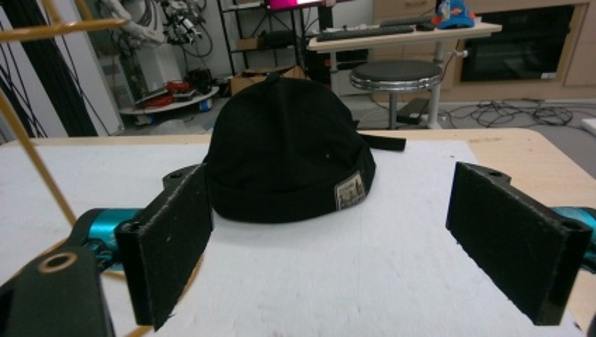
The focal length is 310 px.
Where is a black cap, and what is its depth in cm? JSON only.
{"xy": [290, 167], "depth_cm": 27.4}
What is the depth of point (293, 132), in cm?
29.0
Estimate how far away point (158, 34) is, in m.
2.596
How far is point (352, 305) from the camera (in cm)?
19.6
